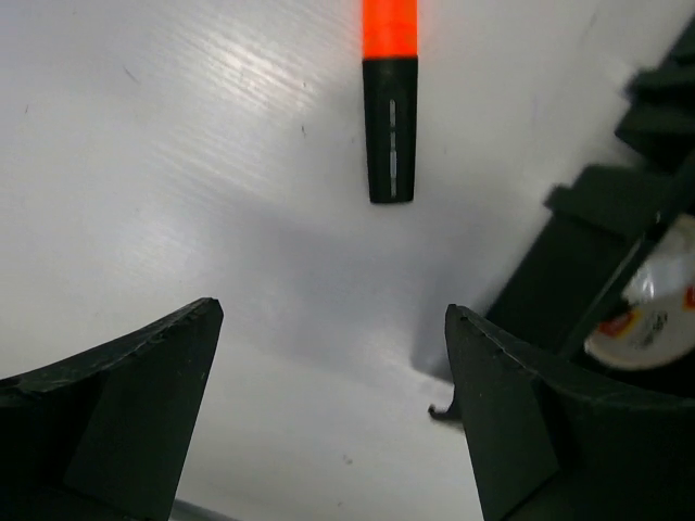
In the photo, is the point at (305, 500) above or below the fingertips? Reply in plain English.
The point at (305, 500) appears below the fingertips in the photo.

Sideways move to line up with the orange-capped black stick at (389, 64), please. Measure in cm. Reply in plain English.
The lateral offset of the orange-capped black stick at (389, 64) from the gripper fingertips is 2.5 cm to the right.

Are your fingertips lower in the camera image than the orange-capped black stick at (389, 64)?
Yes.

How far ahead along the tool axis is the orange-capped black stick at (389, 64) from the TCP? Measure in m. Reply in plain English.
To be level with the orange-capped black stick at (389, 64), the gripper must still advance 0.121 m.

